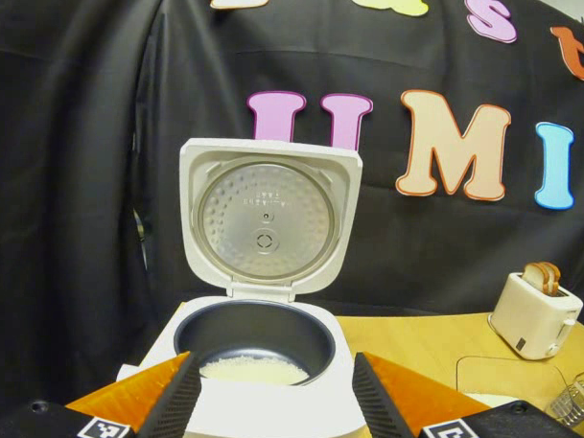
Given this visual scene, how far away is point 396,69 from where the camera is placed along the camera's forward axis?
0.64m

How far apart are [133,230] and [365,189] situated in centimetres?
58.6

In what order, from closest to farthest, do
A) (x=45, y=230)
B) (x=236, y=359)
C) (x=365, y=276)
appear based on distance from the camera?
(x=236, y=359), (x=45, y=230), (x=365, y=276)

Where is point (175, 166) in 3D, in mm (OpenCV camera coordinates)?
(-274, -144, 682)

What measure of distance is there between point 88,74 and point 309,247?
2.016 ft

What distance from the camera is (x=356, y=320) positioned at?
0.71 meters

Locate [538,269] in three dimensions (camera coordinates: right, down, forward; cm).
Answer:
(52.3, 11.6, 48.4)

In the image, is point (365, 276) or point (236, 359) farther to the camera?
point (365, 276)

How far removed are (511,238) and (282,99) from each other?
0.75 m

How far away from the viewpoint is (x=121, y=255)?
65.3 cm

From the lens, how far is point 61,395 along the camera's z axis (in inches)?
18.17

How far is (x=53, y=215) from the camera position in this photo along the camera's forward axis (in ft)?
1.59

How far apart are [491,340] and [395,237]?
1.286ft

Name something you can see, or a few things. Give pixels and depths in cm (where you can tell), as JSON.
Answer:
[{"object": "clear wire holder", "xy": [578, 398]}, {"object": "dark pot", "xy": [254, 345], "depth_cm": 42.1}, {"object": "white toaster", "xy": [535, 314], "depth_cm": 44.4}, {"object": "white rice cooker", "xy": [262, 426]}, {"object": "wooden table", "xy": [415, 335], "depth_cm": 62.1}]

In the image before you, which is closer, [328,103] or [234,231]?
[234,231]

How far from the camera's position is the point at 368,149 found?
695 millimetres

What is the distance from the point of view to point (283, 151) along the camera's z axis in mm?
350

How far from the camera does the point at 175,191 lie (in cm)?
68.9
